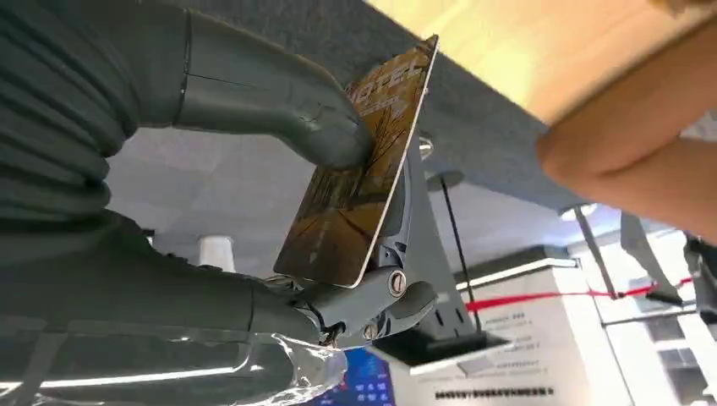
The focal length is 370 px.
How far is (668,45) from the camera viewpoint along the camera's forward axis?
36.0 cm

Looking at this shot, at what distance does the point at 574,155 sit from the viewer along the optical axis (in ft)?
1.429

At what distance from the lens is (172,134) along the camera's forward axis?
5.112 feet

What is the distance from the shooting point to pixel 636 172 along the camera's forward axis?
1.317 ft

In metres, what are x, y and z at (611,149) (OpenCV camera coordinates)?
(0.281, -0.063, 0.404)

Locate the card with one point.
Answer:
(359,183)

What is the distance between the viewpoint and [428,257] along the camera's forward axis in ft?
3.925

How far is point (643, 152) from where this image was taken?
0.392m

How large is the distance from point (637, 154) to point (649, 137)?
2.1cm

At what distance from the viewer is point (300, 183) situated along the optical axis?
7.129 ft

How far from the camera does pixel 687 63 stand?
346 mm

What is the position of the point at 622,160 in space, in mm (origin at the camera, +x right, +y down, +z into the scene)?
(294, -50, 404)
